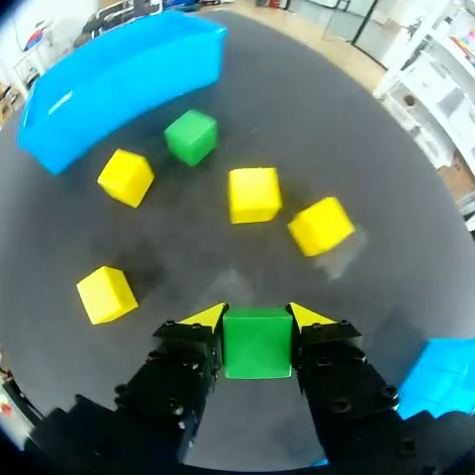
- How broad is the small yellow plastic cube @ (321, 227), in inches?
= 1.6
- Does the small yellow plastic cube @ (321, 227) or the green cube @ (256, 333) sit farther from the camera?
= small yellow plastic cube
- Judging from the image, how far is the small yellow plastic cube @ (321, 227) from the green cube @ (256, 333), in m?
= 0.080
